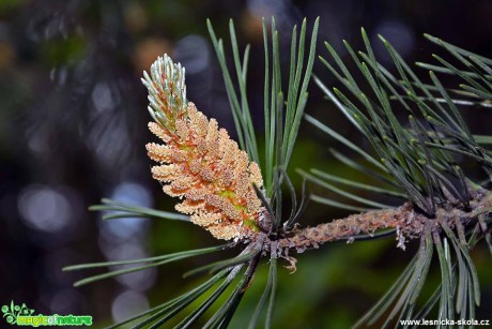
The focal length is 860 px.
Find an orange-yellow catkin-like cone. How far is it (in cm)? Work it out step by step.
Position in the image: (200, 160)
Edge pixels: (151, 68), (245, 237)
Apparent span = sqrt((245 - 151)**2 + (237 - 68)**2) = 193 px
True span ~ 5.8 cm
Depth = focal length * true span / apparent span = 860 * 5.8 / 193 = 25.8 cm
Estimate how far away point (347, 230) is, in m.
0.258
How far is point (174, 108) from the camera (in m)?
0.254
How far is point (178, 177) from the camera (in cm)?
25.7
